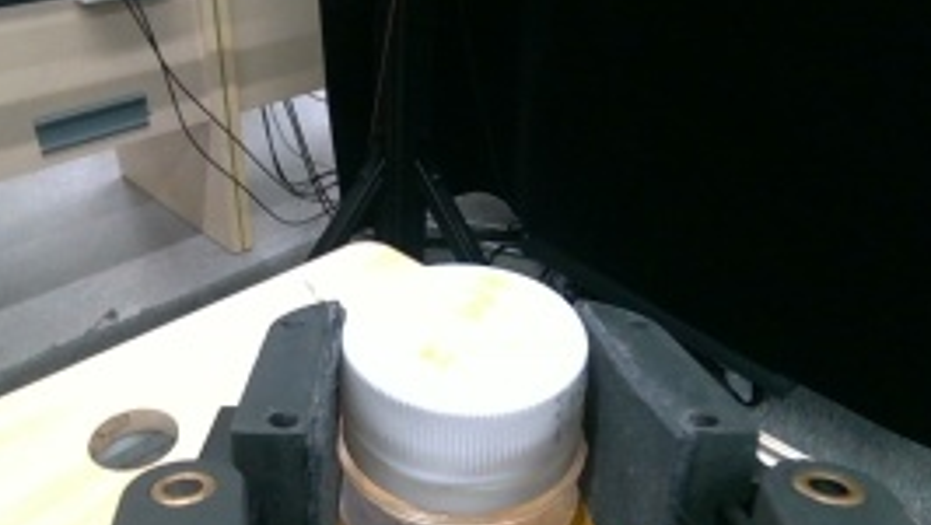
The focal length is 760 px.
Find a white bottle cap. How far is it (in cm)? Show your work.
Location: (467, 348)
Edge pixels: (344, 390), (582, 390)
Span in pixels = 582 − 344 = 238 px
True span ≈ 2.5 cm
Depth = focal length × true span ÷ span in pixels = 760 × 2.5 ÷ 238 = 8.0 cm
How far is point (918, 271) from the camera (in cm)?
106.9
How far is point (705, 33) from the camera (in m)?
1.157
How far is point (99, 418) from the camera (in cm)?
43.8
